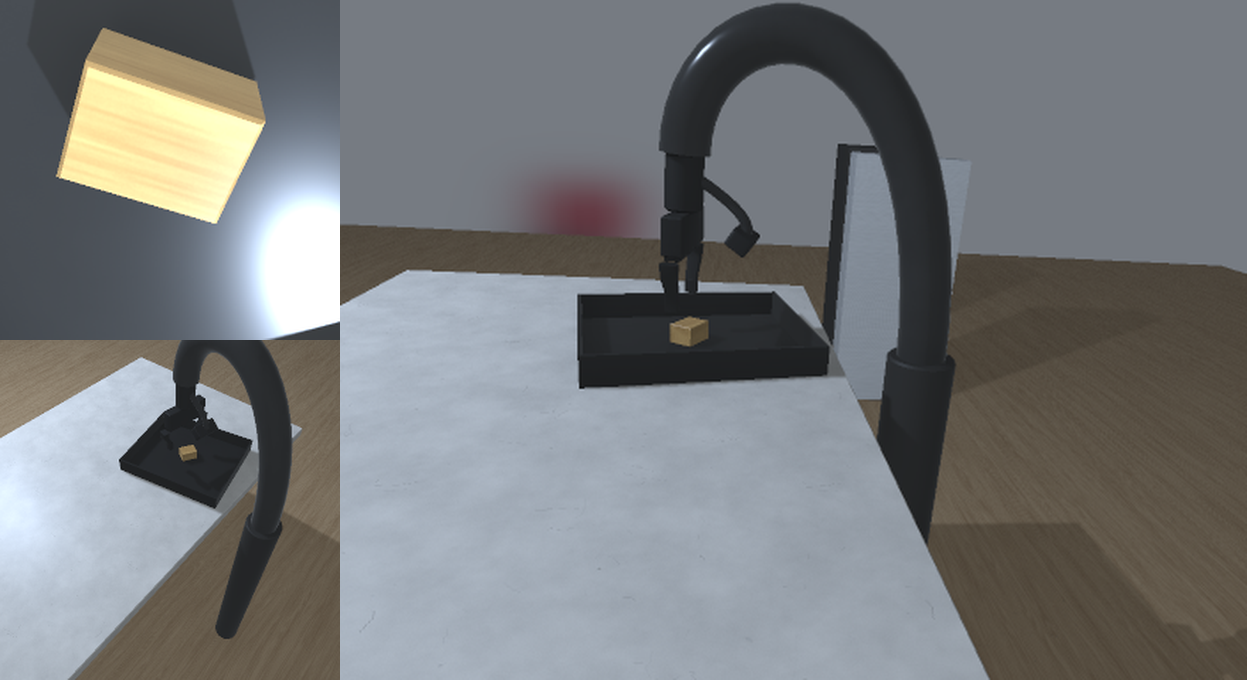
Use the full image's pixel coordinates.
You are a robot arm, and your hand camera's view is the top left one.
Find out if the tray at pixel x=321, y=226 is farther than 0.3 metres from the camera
no
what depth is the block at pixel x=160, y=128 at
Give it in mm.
around 123 millimetres
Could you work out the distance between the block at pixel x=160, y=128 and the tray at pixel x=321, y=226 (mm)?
around 75 millimetres
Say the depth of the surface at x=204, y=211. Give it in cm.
around 14 centimetres
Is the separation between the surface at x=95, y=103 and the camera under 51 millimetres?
no
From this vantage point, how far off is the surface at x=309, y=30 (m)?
around 0.14 metres
